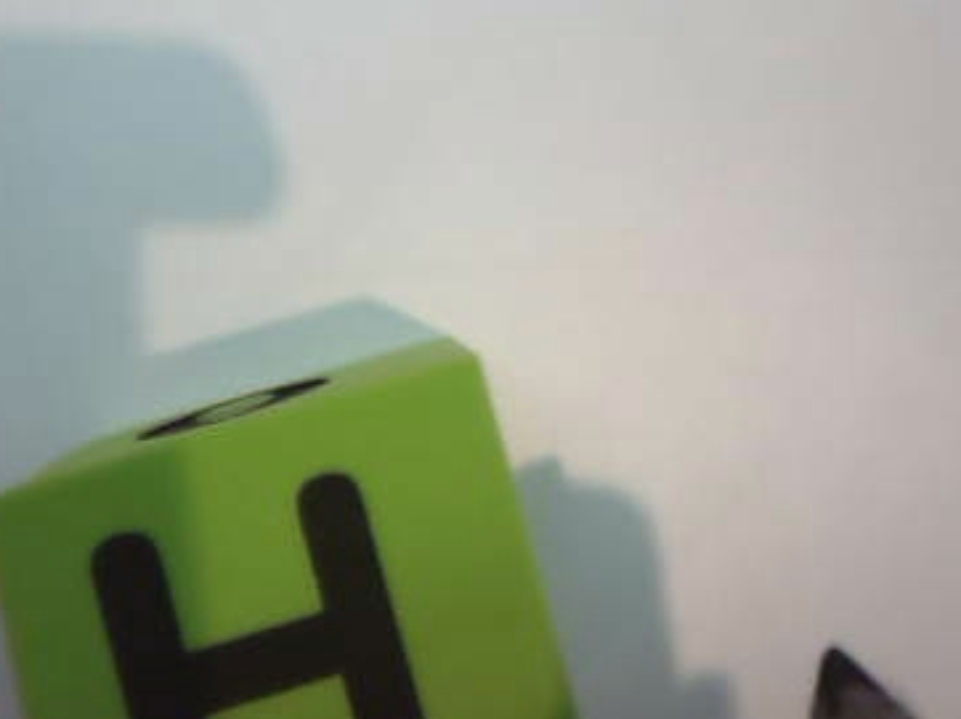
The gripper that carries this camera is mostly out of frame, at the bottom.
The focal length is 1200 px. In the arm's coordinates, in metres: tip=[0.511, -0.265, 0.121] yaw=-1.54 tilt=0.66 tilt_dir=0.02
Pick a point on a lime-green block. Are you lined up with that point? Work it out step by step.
Lime-green block: at (290, 627)
Spot straight below the gripper: (352, 640)
Error right in the picture ~ -0.006 m
Error up in the picture ~ 0.001 m
Picture right, in the arm's axes = (cos(yaw), sin(yaw)) = (cos(-1.54), sin(-1.54)) = (0.031, -1.000)
Picture up, in the arm's axes = (-sin(yaw), cos(yaw)) = (1.000, 0.031)
Move = error right * picture right + error up * picture up = -0.006 * (0.031, -1.000) + 0.001 * (1.000, 0.031) = (0.001, 0.006) m
New position = tip + move = (0.511, -0.265) + (0.001, 0.006) = (0.512, -0.259) m
Distance to move = sqrt(0.001**2 + 0.006**2) = 0.006 m
Lined up (within 0.02 m)? 0.006 < 0.02, so yes
